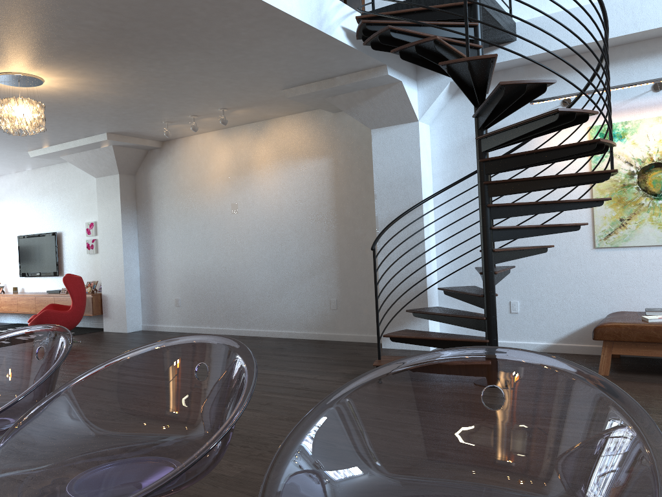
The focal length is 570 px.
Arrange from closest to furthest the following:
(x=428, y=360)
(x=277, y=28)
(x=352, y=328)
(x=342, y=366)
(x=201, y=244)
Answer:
1. (x=428, y=360)
2. (x=277, y=28)
3. (x=342, y=366)
4. (x=352, y=328)
5. (x=201, y=244)

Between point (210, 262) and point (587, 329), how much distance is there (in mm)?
5224

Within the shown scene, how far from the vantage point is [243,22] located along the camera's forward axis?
177 inches

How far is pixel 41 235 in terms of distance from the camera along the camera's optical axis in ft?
35.4

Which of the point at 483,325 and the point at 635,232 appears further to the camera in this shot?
the point at 635,232

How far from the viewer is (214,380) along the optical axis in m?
1.22

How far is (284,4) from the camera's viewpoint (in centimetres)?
433

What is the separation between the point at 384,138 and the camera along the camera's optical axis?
6.57 m

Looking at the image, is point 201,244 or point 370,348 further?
point 201,244

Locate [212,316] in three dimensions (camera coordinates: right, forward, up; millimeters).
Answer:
(-1769, 8549, -1017)

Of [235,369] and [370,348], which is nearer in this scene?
[235,369]

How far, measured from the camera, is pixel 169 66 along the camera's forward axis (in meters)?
5.44

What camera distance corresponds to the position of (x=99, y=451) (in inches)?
47.0

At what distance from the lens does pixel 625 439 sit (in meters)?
0.74

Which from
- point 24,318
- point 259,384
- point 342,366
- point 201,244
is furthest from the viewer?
point 24,318

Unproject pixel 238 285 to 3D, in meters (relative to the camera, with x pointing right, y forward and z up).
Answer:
(-1.32, 8.24, -0.53)

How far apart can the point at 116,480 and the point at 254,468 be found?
88.0 inches

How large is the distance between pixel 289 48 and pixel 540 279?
11.2 ft

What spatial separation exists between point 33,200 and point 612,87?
33.3 feet

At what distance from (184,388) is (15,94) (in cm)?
604

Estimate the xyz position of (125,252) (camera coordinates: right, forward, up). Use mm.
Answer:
(-3297, 9208, -57)

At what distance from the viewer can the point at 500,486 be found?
884 millimetres

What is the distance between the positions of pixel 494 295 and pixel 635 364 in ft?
5.33
